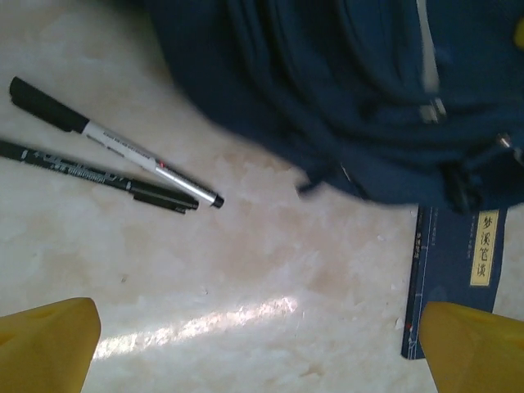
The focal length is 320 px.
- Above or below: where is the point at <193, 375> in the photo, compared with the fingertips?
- In the photo, the point at <193, 375> is below the fingertips.
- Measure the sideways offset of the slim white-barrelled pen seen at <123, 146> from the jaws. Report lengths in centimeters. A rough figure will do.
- Looks like 9 cm to the left.
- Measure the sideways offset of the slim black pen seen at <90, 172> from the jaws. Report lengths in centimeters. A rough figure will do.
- Looks like 10 cm to the left.
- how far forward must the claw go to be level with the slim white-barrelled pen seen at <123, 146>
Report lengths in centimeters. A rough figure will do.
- Estimated 13 cm.
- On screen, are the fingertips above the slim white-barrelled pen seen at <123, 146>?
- No.
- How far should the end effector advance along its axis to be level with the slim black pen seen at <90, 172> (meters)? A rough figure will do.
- Around 0.11 m forward.
